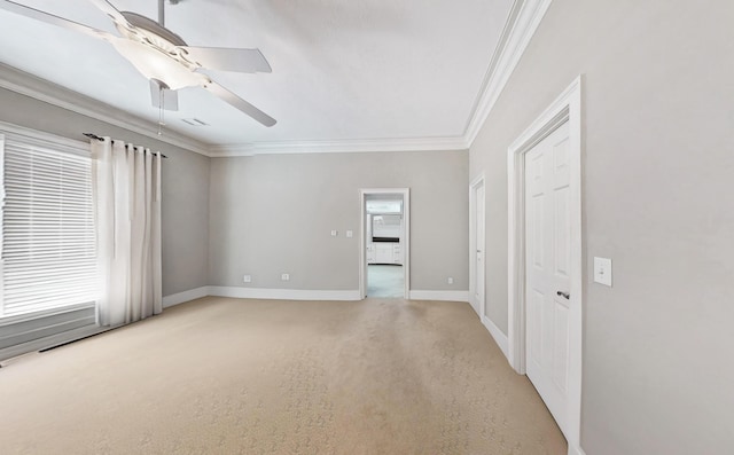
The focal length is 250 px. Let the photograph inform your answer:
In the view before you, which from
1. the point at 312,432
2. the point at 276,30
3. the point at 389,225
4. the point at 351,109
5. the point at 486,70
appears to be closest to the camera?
the point at 312,432

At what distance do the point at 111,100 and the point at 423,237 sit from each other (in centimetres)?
454

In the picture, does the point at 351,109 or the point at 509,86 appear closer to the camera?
the point at 509,86

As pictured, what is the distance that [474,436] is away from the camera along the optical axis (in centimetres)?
147

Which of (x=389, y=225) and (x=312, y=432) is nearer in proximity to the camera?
(x=312, y=432)

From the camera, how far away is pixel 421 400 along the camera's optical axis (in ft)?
5.77

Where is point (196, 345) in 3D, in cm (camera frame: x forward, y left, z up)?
(261, 181, -126)

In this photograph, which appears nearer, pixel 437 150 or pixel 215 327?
pixel 215 327

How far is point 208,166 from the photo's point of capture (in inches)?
179

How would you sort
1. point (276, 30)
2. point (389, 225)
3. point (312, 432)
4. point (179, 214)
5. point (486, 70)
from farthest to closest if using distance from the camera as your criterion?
1. point (389, 225)
2. point (179, 214)
3. point (486, 70)
4. point (276, 30)
5. point (312, 432)

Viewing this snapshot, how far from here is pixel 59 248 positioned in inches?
106

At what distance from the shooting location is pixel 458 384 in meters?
1.93

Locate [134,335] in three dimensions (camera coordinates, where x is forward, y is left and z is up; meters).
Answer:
(2.87, 2.72, -1.26)

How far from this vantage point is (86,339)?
274 centimetres

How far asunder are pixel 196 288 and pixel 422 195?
4286 millimetres

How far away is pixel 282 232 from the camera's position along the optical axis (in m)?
4.43

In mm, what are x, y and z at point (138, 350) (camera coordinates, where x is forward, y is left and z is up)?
(2500, 2335, -1252)

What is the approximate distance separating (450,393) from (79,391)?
2818mm

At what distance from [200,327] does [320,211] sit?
238 cm

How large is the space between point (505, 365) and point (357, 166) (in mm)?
3410

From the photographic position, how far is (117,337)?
280 centimetres

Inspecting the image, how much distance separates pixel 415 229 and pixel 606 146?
3.19m

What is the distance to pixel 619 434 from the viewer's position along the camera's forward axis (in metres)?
0.97
